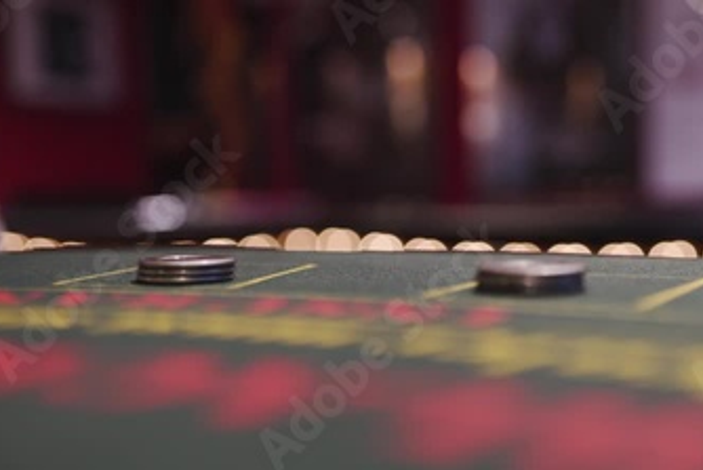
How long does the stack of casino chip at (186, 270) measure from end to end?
1.6 inches
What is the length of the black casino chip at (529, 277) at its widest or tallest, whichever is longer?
1.6 inches
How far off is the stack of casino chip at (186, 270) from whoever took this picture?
28.5 inches
